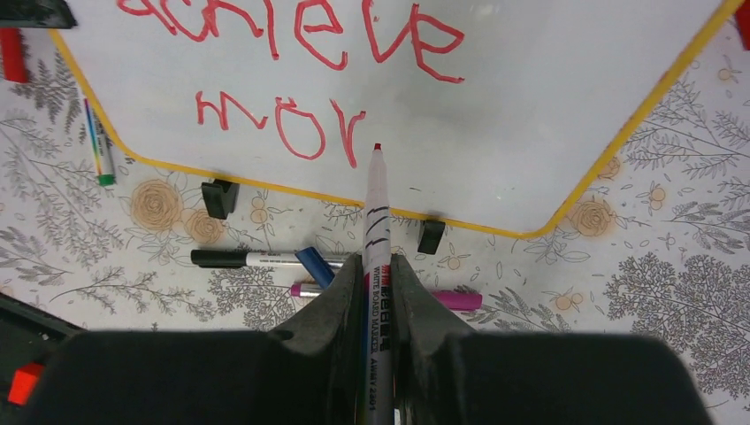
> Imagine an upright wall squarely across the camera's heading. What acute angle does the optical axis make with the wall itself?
4°
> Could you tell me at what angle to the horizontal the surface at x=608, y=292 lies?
0°
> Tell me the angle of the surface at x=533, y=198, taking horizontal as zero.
48°
